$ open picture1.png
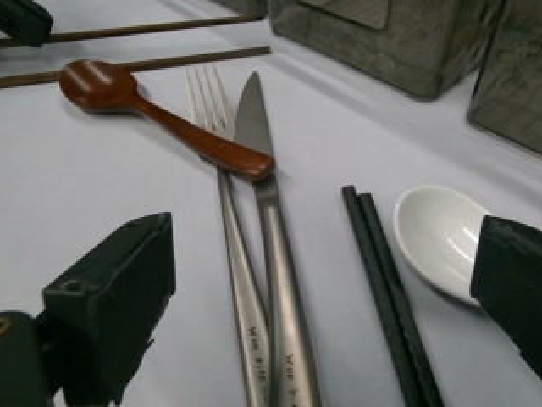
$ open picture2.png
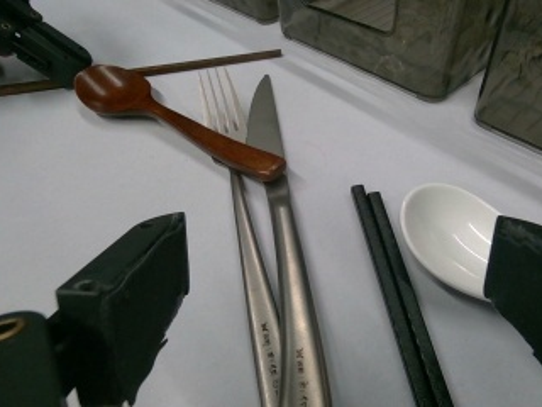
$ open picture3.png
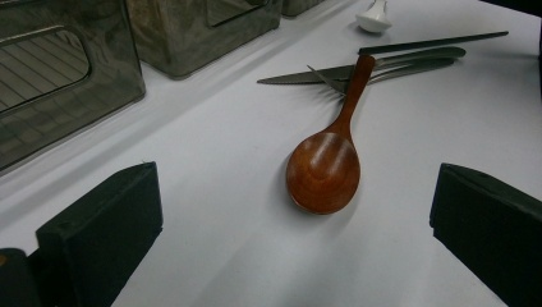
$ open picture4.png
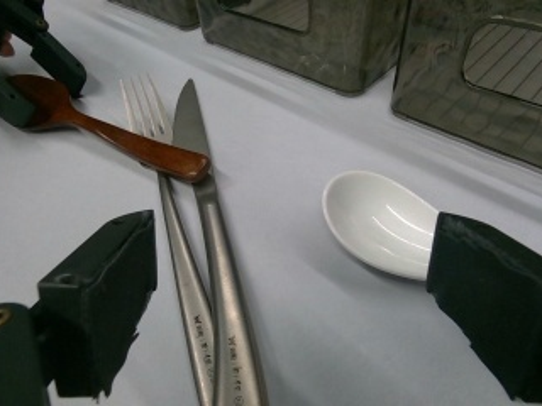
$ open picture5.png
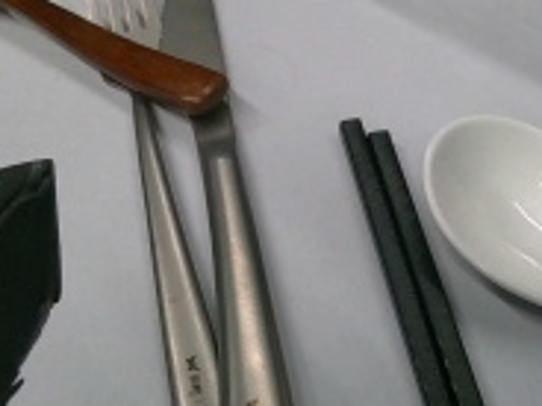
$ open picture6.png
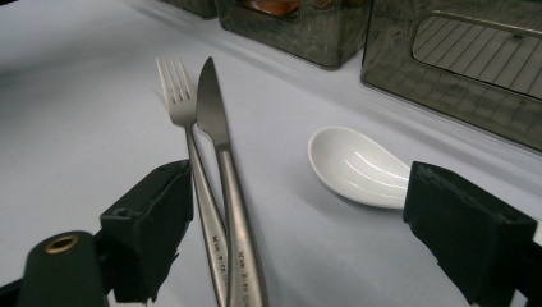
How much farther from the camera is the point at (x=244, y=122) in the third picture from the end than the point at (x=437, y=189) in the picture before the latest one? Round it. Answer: 8 centimetres
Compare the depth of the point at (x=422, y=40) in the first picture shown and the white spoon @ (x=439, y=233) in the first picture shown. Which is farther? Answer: the point at (x=422, y=40) in the first picture shown
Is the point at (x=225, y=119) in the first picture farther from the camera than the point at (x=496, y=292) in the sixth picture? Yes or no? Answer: yes
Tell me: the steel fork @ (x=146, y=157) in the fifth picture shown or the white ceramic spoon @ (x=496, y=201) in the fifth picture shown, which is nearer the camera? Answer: the white ceramic spoon
